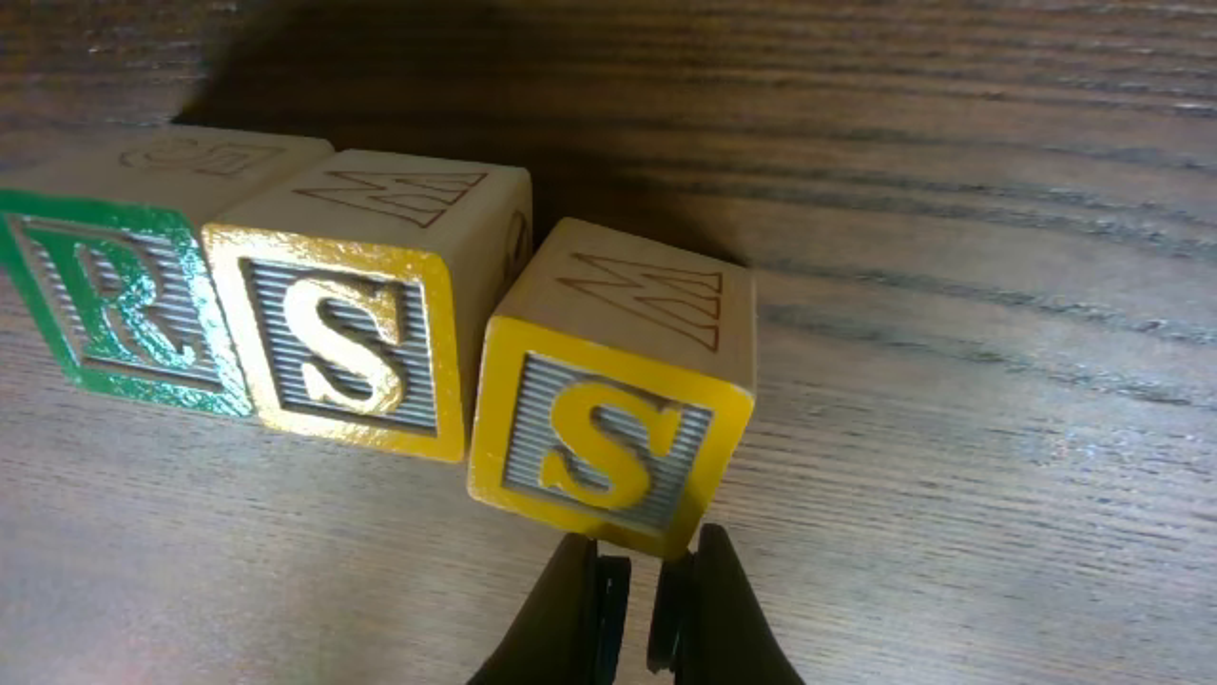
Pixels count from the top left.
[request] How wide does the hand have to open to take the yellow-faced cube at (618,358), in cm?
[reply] 3.1
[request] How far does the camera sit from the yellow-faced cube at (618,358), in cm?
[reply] 6.9
